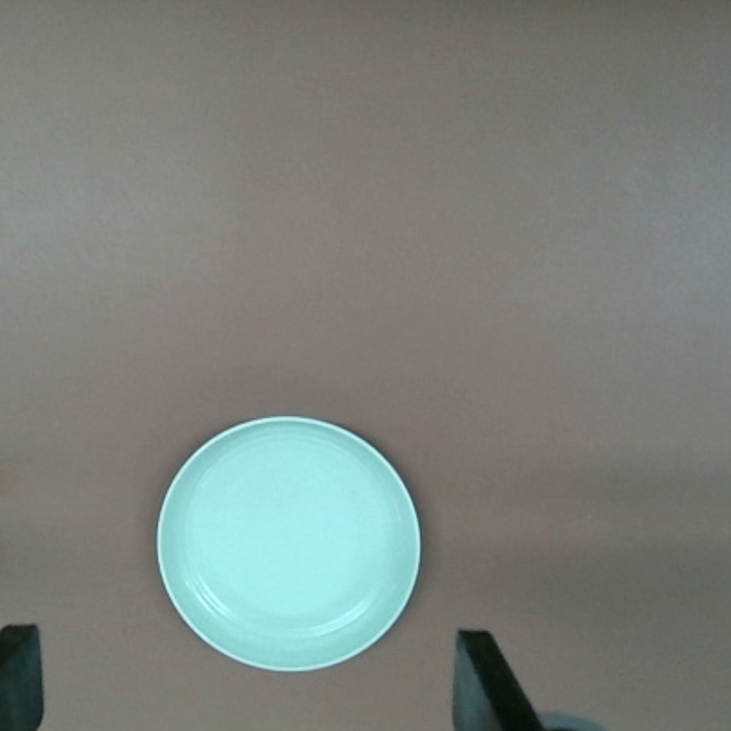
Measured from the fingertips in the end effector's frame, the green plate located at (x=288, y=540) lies 0.4 cm right, 10.2 cm down and 37.7 cm forward.
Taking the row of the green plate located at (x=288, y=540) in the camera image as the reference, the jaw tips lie below it.
